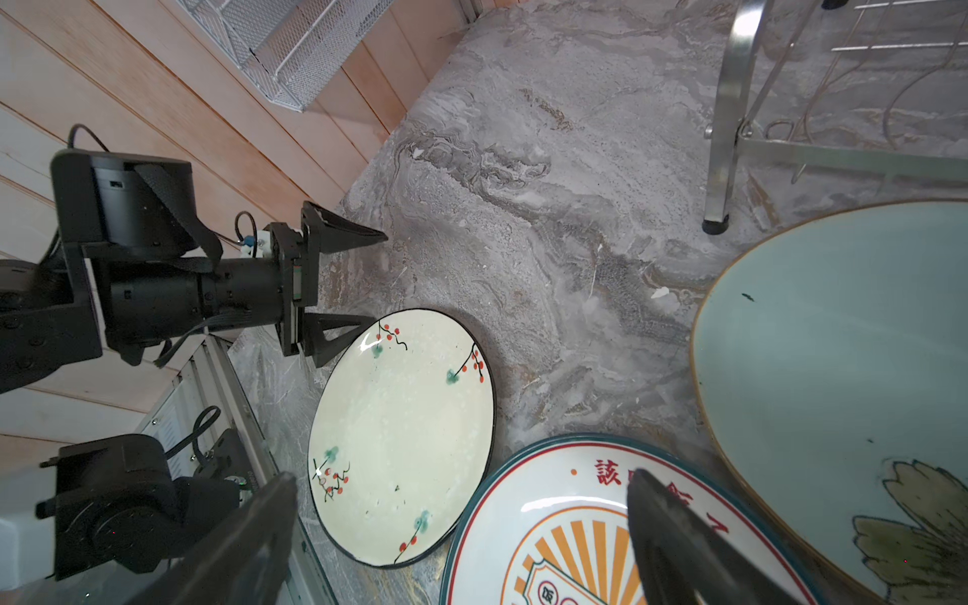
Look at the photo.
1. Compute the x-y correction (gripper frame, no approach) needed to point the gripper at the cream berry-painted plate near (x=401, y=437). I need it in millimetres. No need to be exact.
Left by 60 mm, down by 157 mm.
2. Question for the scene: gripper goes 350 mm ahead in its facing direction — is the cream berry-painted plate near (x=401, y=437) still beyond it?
No.
